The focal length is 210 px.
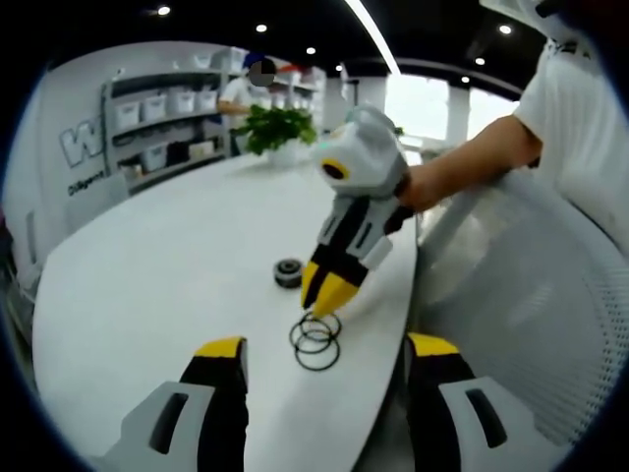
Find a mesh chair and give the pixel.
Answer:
(511, 296)

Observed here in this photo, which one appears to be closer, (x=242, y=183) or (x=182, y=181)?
(x=242, y=183)

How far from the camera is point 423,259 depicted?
0.34 metres

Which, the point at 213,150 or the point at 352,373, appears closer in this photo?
the point at 352,373

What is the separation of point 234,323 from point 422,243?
33.4 cm

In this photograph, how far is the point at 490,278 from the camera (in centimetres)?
16.2

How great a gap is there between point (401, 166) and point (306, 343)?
0.637 ft

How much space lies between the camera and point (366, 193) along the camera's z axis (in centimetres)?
19.3

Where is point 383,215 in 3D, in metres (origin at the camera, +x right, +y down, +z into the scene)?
(0.056, -0.023, 0.178)

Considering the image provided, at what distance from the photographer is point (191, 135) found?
84.18 inches

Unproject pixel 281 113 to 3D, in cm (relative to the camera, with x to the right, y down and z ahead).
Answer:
(-16.4, -53.9, 74.8)

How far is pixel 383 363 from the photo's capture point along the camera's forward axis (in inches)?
6.80

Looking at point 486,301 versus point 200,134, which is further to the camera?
point 200,134

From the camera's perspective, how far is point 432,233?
337 millimetres

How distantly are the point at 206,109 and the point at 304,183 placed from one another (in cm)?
206.9

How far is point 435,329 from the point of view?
0.20m

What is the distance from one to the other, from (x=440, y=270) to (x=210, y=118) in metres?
3.18

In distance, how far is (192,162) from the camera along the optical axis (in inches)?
74.80

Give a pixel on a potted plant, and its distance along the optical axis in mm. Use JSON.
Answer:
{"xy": [276, 127], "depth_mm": 754}
